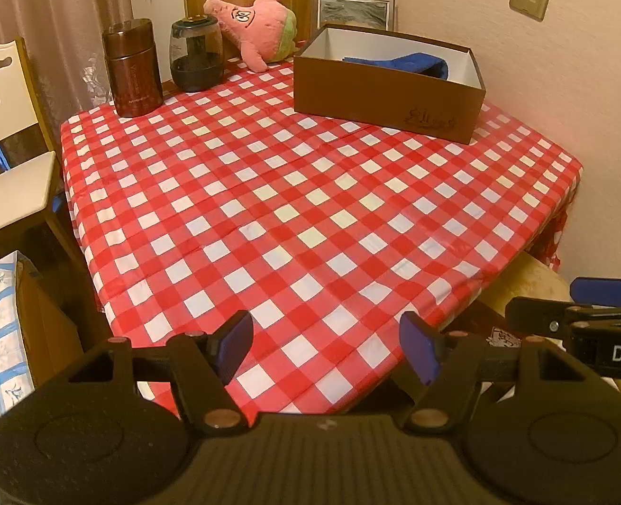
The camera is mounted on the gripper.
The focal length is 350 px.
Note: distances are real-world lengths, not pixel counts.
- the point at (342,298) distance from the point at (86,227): 14.7 in.
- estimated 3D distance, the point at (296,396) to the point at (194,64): 26.5 in.
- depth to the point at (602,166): 21.2 in.
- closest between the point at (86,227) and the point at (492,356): The point at (492,356).
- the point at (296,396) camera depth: 12.4 in.
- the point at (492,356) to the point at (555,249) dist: 33.4 in.
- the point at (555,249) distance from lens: 28.5 in.
